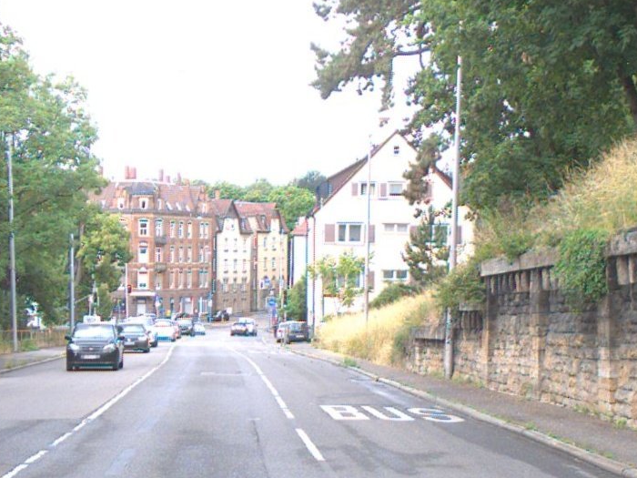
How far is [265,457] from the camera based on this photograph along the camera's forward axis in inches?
651

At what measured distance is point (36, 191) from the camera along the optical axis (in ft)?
250

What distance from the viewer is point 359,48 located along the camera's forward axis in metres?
50.5

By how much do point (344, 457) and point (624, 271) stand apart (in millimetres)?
6749

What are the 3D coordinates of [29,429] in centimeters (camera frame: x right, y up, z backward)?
(-405, -253, -2032)

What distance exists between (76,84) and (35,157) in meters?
7.70

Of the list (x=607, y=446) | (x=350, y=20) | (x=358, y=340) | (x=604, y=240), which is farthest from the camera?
(x=358, y=340)

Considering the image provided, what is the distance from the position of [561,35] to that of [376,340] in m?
28.2

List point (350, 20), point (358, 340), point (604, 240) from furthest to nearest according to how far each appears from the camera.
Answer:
point (358, 340) > point (350, 20) > point (604, 240)

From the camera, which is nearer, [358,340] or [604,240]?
[604,240]

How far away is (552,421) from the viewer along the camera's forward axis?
72.2ft

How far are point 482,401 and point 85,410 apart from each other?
291 inches

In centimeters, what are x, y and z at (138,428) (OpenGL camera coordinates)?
(-253, -253, -2051)

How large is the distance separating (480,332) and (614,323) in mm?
12417

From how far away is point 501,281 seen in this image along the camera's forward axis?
103ft

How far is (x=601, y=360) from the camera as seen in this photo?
23.2 m

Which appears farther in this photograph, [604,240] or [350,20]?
[350,20]

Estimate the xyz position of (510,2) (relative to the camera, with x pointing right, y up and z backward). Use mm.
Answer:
(3979, 4678, -31129)

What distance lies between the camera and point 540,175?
3779cm

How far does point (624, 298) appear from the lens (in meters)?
22.4

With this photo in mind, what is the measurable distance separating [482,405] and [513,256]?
12.5 ft

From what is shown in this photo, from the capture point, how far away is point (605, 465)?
16629 millimetres
